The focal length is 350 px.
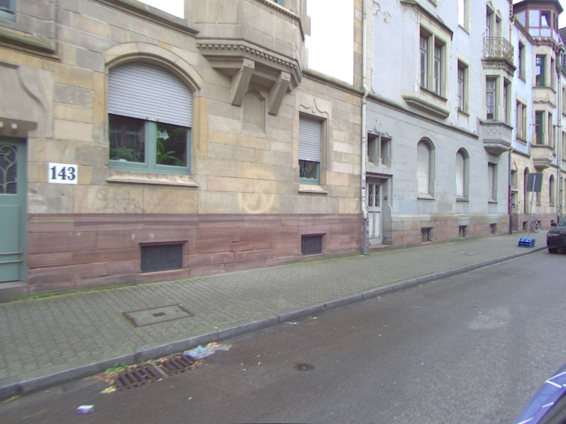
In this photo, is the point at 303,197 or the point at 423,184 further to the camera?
the point at 423,184

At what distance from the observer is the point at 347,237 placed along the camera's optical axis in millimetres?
9962

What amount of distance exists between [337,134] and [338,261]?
3350 millimetres

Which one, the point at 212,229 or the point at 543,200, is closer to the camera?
the point at 212,229

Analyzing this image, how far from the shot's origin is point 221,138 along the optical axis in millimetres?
7194

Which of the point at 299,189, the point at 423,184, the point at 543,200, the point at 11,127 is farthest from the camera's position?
the point at 543,200

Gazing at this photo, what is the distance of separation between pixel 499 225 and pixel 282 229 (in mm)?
14909

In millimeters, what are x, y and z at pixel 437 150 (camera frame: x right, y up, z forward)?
(5987, 2306, 13734)

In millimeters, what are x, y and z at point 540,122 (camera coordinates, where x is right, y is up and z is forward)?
(17966, 6005, 24903)

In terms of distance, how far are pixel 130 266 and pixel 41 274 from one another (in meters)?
1.27

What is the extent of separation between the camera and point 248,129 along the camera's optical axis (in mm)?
7690

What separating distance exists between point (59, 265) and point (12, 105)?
2325mm

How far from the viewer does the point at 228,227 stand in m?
7.30

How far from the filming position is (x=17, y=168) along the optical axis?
17.1 feet

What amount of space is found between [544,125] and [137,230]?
86.8 ft

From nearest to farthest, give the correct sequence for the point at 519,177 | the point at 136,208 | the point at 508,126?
the point at 136,208
the point at 508,126
the point at 519,177

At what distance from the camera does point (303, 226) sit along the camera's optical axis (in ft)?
28.7

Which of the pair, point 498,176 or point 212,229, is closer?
point 212,229

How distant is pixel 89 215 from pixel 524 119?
2423 centimetres

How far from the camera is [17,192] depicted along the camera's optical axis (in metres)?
5.22

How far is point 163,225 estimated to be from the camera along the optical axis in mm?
6356

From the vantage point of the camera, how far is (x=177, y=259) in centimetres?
671

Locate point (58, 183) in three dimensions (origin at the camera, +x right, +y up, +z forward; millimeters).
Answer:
(-3440, 417, 5302)
